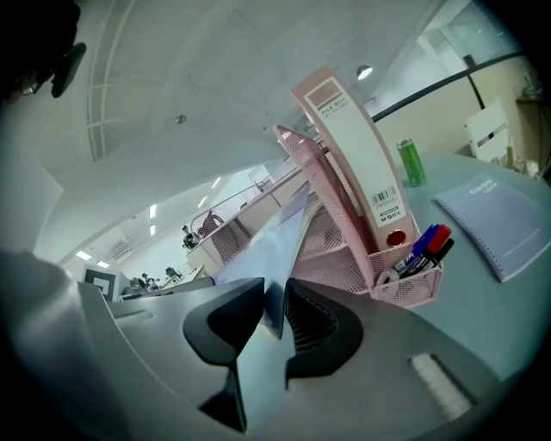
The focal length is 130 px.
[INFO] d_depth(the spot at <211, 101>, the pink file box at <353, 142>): 210 cm.
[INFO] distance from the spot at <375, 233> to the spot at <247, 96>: 417 cm.
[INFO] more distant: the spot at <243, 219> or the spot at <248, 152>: The spot at <248, 152>.
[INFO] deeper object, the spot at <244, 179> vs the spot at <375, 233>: The spot at <244, 179>.
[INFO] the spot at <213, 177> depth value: 309 cm.
